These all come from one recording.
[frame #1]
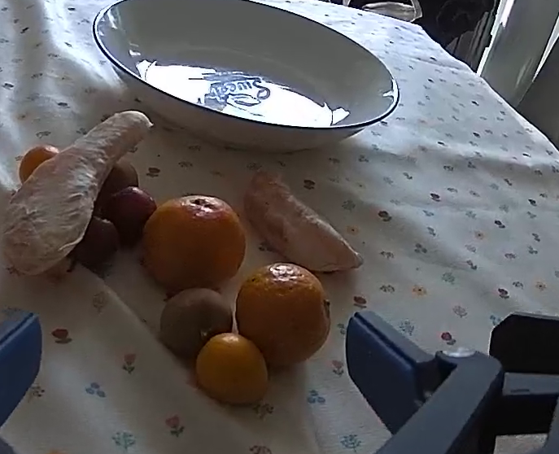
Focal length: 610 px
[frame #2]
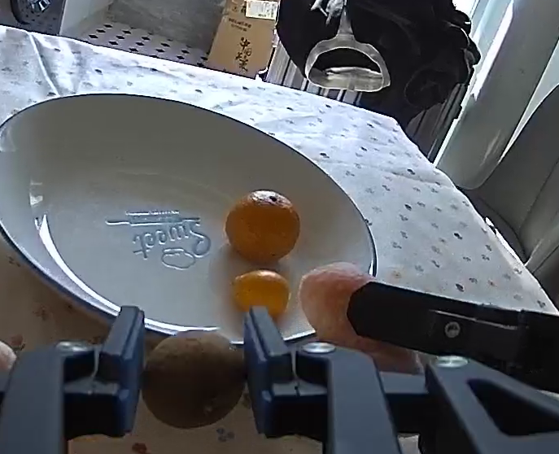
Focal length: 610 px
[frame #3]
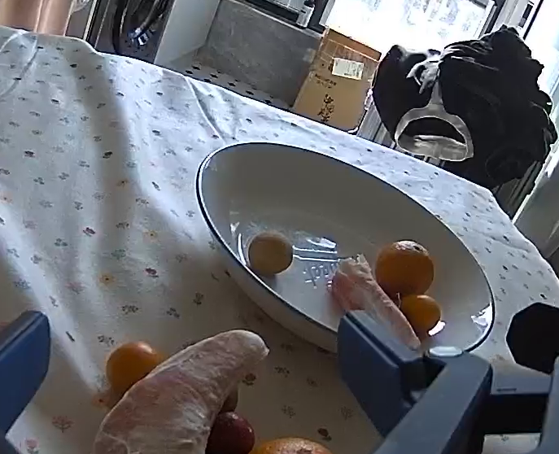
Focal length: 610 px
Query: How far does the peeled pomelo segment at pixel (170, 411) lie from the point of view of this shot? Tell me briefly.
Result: It's 212 millimetres away.
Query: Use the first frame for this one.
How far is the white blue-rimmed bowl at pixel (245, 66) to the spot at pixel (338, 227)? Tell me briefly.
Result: About 175 millimetres.
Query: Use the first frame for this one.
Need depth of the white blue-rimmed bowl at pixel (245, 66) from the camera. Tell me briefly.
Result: Approximately 437 millimetres.
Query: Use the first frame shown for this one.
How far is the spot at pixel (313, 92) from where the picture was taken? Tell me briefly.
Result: I'd estimate 428 millimetres.
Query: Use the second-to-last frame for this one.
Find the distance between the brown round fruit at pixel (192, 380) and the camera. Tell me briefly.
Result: Close to 126 millimetres.
